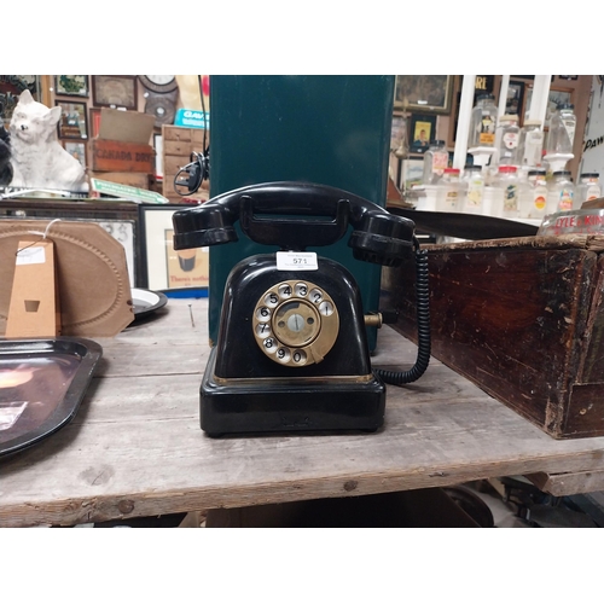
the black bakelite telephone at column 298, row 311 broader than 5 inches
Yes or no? yes
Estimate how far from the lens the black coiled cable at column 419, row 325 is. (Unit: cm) 54.7
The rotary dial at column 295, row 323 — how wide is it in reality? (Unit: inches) 3.0
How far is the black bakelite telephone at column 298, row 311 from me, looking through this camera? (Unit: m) 0.484
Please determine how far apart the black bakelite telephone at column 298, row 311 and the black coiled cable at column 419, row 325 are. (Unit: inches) 5.3
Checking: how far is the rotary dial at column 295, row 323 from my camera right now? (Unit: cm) 48.2
